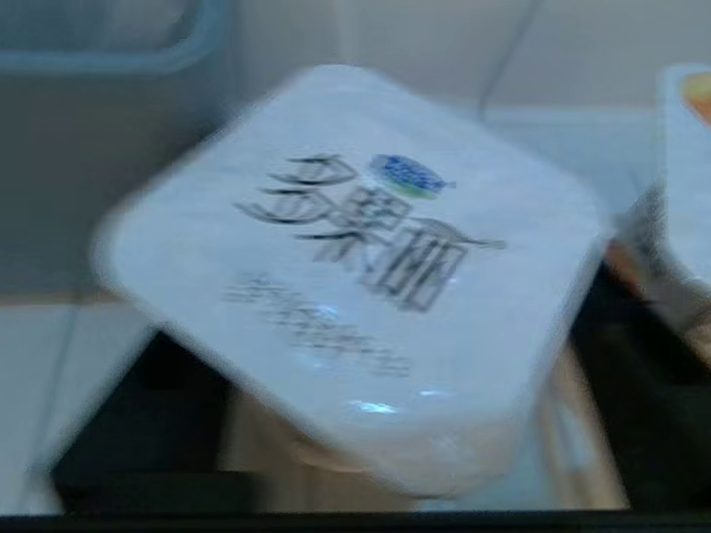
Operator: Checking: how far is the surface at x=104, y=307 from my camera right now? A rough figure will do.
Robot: 14 centimetres.
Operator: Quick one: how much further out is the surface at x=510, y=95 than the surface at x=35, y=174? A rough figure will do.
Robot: 8 centimetres.
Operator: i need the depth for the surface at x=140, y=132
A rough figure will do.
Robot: 11 centimetres.
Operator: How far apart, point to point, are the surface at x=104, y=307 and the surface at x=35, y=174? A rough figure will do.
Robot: 5 centimetres.
